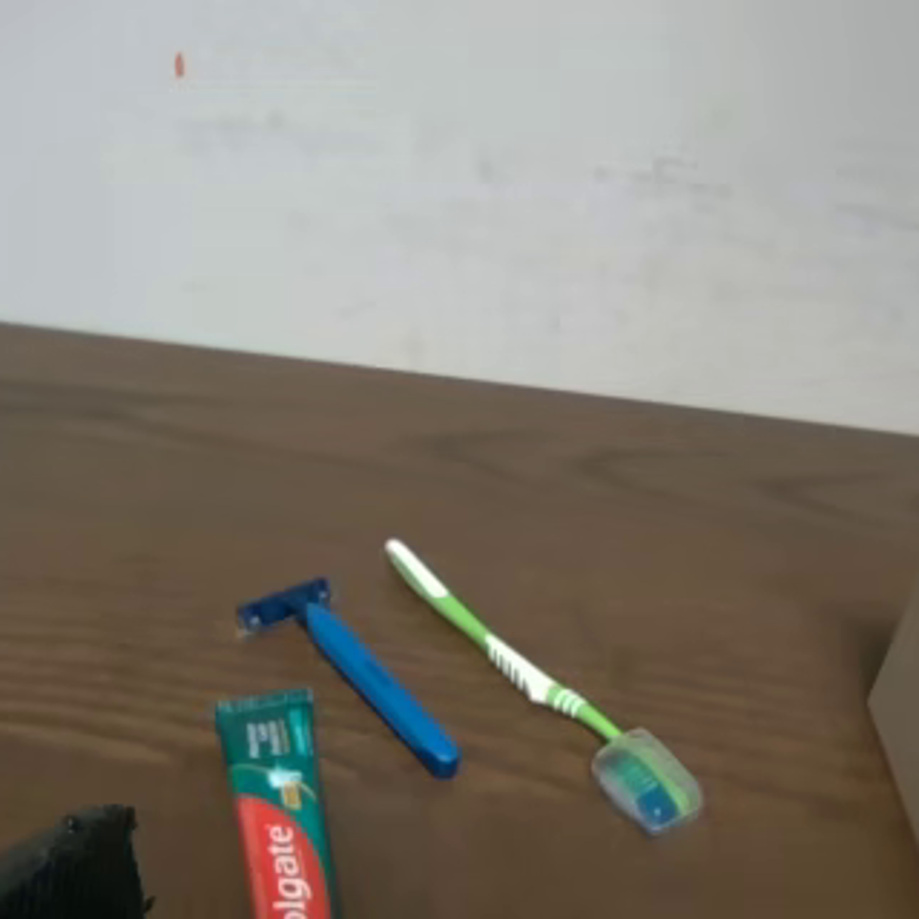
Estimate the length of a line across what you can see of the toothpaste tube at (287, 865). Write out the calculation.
Real size ≈ 2.2 cm
Edge pixels: (249, 871), (329, 859)
Size in pixels = √((329 − 249)² + (871 − 859)²) = 81 px
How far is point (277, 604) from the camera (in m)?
0.375
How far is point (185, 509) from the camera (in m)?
0.439
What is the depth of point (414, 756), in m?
0.329
